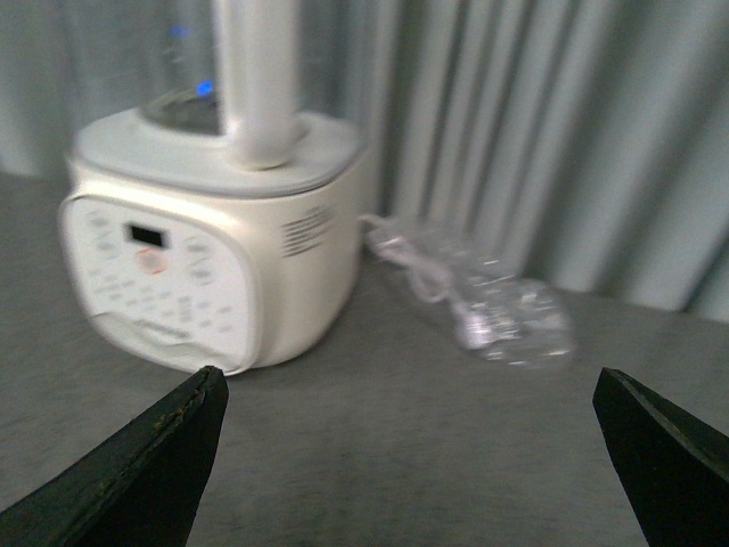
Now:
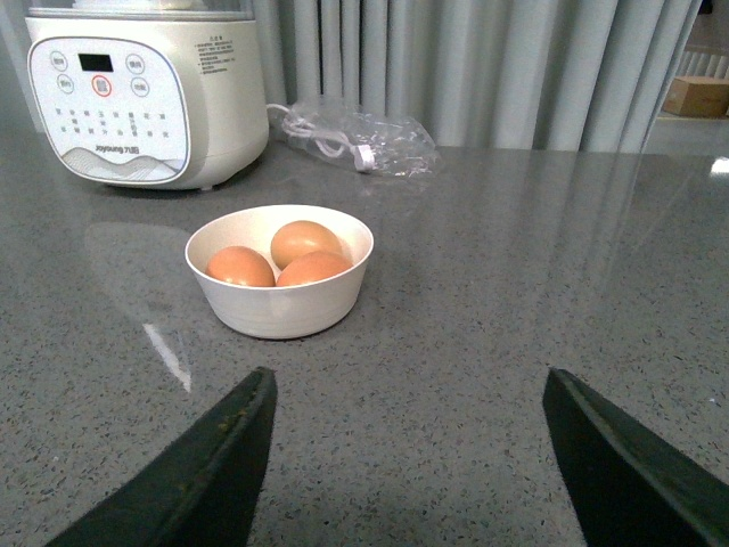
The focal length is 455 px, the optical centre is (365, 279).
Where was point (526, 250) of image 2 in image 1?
out of view
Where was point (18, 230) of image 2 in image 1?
[24, 431]
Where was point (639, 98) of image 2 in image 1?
out of view
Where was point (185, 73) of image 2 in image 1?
[261, 263]
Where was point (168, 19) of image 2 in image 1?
[249, 197]
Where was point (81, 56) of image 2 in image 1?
[130, 226]
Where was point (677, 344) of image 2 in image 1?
out of view
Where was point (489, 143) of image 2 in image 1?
[623, 291]
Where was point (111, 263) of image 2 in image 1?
out of view
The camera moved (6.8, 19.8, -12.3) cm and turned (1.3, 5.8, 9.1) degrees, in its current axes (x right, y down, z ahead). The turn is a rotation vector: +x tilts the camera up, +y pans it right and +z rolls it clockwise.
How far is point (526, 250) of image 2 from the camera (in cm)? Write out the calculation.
Match in image 1: out of view, so can't triangulate
Depth by eye ≈ 39.7 cm
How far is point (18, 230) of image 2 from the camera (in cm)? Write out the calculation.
Match in image 1: (24, 431)
Lens distortion: small
Corrected for the turn = (24, 431) rotated by (-1.3, -5.8, -9.1) degrees = (-25, 517)
Disparity in y = 517 - 230 = 287 px
Pixels from centre = 517 - 279 = 238 px
Depth = (focal length · move down - pixels from centre · move ahead) / disparity = (455 · 19.8 - 238 · (-12.3)) / 287 = (9009 - (-2927.4)) / 287 = 11936.4 / 287 = 41.6 cm
